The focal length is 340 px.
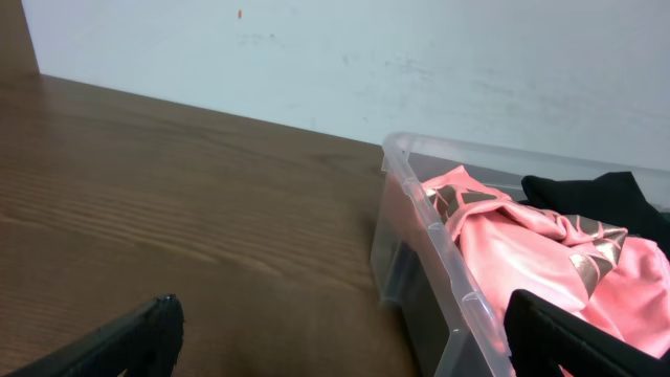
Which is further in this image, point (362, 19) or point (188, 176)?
point (362, 19)

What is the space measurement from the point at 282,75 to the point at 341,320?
42.5 centimetres

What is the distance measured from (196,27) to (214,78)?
3.17 inches

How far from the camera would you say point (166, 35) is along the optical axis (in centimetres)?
55.4

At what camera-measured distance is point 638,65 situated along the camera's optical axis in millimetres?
521

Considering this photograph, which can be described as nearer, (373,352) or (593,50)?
(373,352)

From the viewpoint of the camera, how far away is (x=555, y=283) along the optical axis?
16.3 cm

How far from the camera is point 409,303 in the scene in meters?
0.279

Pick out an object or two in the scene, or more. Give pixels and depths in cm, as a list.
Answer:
- pale wall (420, 63): 54.3 cm

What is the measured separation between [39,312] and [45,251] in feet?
0.214

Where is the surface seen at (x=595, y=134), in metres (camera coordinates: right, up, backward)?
(0.442, 0.094, -0.579)

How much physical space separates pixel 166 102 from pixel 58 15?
21.0 cm

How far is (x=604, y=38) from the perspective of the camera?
19.91 inches

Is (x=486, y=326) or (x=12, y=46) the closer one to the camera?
(x=486, y=326)

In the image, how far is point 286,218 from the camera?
1.286 ft

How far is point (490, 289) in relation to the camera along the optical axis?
16.3cm

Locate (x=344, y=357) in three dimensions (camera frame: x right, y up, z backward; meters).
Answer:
(0.005, -0.130, -0.262)

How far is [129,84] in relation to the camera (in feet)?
1.967
